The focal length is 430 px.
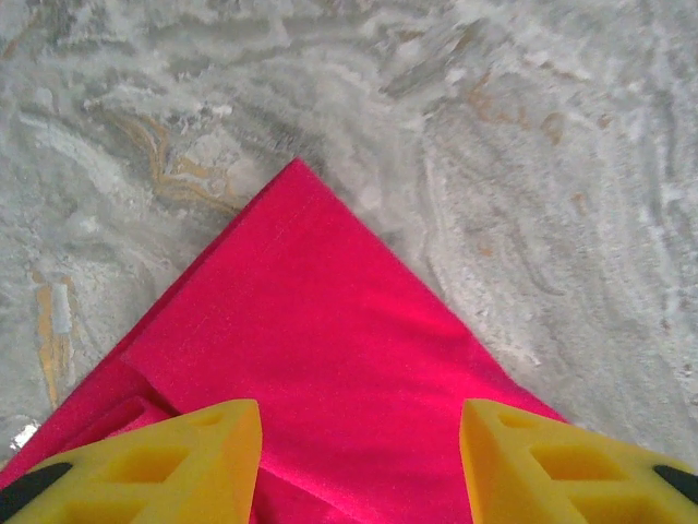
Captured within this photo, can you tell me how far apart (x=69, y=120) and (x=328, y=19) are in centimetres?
11.3

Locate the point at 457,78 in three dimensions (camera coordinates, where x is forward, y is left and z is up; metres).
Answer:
(0.204, -0.049, 0.088)

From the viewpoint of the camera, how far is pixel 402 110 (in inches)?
7.77

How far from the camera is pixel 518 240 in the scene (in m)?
0.22

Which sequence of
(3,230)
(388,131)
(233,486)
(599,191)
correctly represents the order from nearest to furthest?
1. (233,486)
2. (3,230)
3. (388,131)
4. (599,191)

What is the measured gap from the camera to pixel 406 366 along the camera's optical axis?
191mm

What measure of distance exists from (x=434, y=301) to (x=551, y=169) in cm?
9.7

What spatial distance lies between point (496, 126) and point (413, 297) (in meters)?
0.10

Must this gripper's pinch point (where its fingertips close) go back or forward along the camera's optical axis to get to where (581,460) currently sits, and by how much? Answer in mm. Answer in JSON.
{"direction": "back", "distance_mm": 23}

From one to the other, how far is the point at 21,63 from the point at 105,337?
106 mm

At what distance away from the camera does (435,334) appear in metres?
0.20

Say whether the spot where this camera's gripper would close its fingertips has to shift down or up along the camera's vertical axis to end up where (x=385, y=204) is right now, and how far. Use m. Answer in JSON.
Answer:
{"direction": "up", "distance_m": 0.062}

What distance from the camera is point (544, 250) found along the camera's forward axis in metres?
0.22

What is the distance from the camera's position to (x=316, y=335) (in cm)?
17.9

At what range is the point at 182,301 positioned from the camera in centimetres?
16.4

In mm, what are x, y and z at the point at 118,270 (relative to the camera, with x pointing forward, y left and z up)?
(168, 94, -3)

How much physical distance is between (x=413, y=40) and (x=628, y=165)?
0.14 m

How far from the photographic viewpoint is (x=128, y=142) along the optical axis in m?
0.17

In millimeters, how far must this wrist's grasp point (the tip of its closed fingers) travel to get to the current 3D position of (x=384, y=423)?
107

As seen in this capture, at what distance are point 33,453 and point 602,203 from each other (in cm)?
28.6

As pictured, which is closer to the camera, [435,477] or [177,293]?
[177,293]

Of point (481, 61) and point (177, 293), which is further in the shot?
point (481, 61)

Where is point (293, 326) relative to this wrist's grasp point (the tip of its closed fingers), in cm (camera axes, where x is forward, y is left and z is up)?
(8.3, 2.6, 0.9)

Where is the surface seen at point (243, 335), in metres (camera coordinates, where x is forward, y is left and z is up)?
(0.169, 0.044, -0.029)

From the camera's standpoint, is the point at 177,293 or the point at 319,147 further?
the point at 319,147

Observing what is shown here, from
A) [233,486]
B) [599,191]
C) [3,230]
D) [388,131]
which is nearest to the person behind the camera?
[233,486]

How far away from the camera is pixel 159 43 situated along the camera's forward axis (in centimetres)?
16.7
